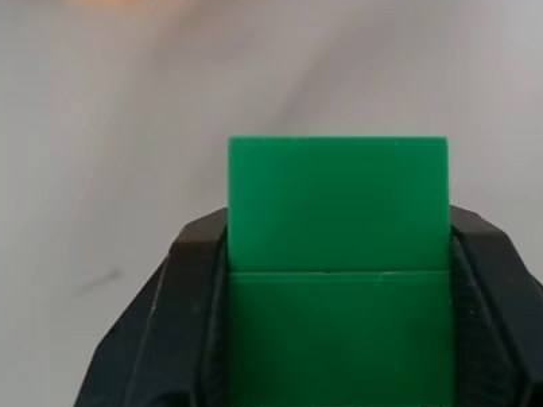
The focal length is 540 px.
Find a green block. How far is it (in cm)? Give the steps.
Position in the image: (315, 204)
Edge pixels: (229, 204), (448, 204)
Size in pixels = 448 − 229 = 219 px
Real size ≈ 3.2 cm
Depth = focal length × real size / size in pixels = 540 × 3.2 / 219 = 7.9 cm
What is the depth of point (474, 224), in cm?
8.2
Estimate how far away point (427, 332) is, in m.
0.075
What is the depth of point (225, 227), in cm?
8.4
